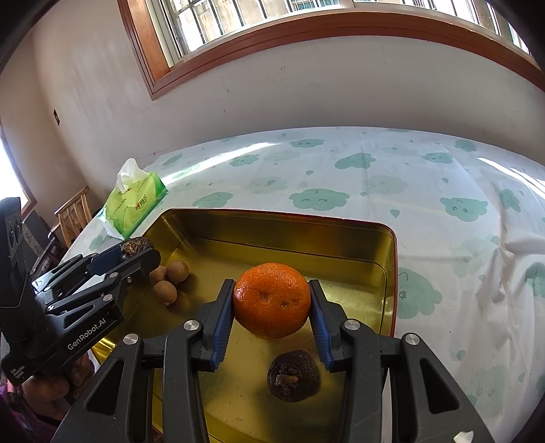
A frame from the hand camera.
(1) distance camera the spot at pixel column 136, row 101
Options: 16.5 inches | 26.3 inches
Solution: 26.3 inches
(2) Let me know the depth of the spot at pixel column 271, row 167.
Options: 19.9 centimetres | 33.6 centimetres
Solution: 33.6 centimetres
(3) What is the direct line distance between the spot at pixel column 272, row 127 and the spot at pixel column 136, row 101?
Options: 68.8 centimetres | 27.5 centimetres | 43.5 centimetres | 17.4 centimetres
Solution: 68.8 centimetres
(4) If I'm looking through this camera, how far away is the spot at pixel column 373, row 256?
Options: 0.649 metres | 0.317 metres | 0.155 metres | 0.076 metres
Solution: 0.155 metres
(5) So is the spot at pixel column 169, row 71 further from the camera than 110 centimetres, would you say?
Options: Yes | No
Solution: No
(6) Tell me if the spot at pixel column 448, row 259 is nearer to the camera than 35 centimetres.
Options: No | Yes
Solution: Yes
